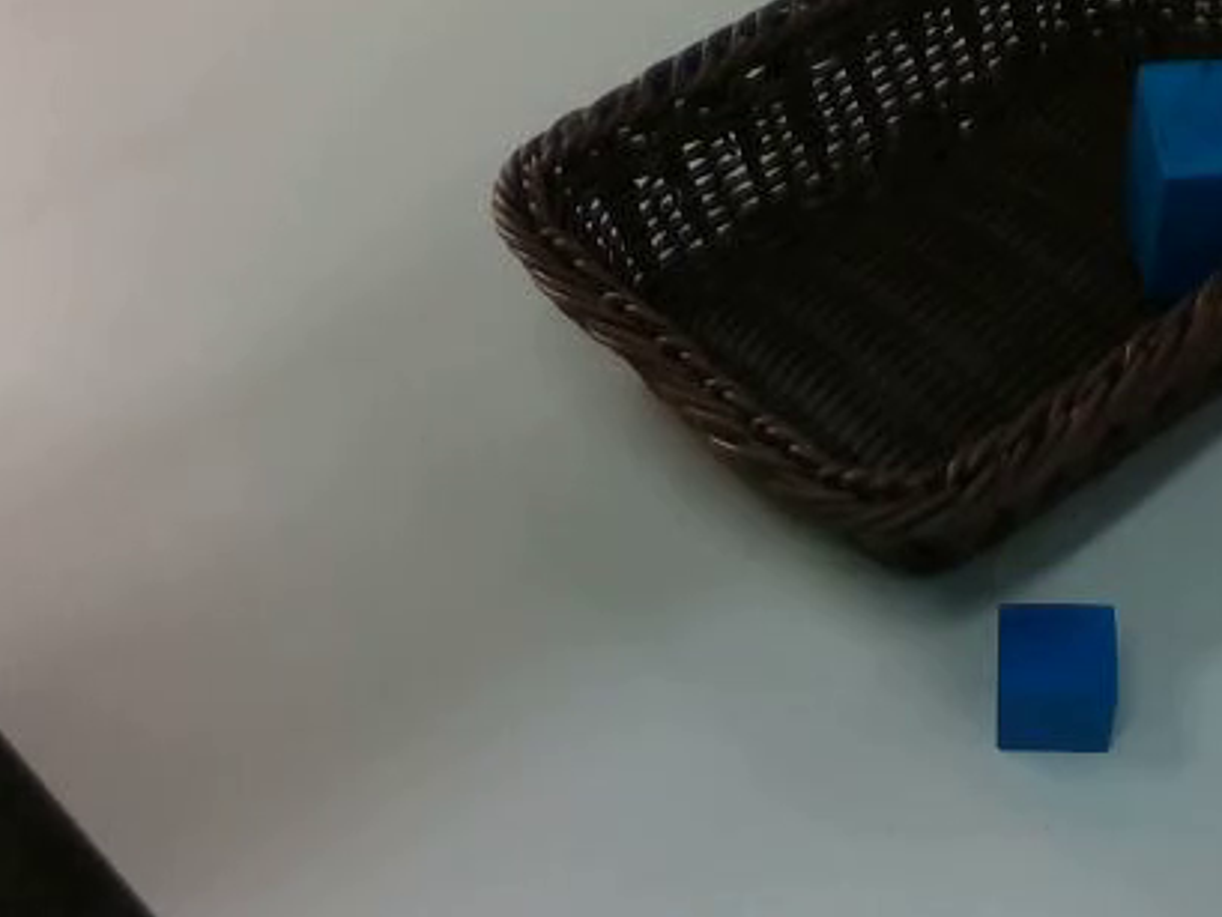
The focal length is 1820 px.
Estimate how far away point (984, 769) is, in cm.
46.1
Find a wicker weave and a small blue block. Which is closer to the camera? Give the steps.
Wicker weave: at (841, 222), depth ≈ 59.1 cm
Small blue block: at (1053, 646), depth ≈ 45.1 cm
Compare the depths: 45.1 < 59.1
Answer: small blue block
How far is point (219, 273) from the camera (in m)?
0.602
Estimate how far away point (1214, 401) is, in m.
0.543
